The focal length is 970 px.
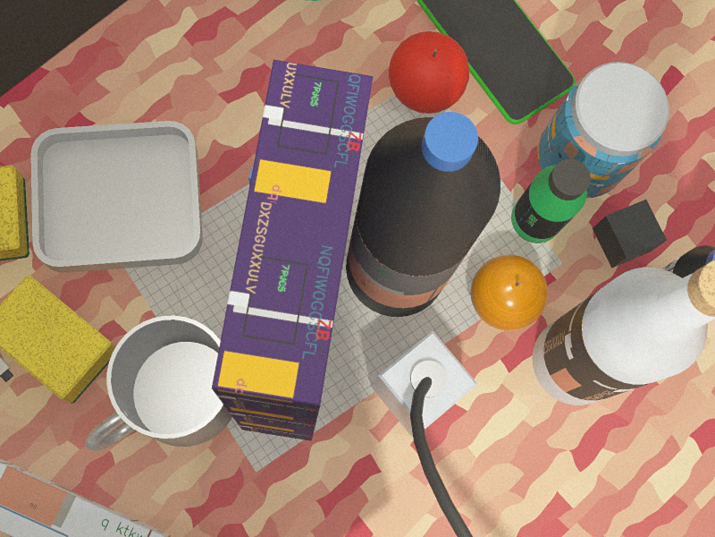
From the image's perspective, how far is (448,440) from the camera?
2.677 feet

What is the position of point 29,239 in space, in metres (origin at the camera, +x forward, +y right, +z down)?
(0.834, -0.281, -0.025)

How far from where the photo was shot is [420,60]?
825 mm

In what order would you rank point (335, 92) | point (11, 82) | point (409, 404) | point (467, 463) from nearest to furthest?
1. point (335, 92)
2. point (409, 404)
3. point (467, 463)
4. point (11, 82)

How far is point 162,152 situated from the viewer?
0.856 m

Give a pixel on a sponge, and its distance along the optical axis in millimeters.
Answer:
(52, 340), 776 millimeters

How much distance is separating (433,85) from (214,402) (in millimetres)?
323

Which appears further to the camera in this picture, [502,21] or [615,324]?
[502,21]

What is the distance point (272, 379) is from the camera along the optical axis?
51.7 centimetres

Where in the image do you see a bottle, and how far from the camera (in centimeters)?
[550,200], 77.2 centimeters

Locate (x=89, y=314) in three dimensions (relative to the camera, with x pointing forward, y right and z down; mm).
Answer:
(822, -226, 39)

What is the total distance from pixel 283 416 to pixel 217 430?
17.9 centimetres

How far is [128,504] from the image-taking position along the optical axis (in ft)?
2.587

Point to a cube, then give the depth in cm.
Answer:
(629, 234), 82.7 cm

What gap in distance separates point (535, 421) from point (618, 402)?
0.074 metres

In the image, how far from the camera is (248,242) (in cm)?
53.4

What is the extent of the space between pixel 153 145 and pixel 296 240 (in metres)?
0.365

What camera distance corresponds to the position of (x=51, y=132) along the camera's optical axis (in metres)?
0.835

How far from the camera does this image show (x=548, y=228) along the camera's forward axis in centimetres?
81.5

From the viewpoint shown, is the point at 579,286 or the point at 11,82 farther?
the point at 11,82
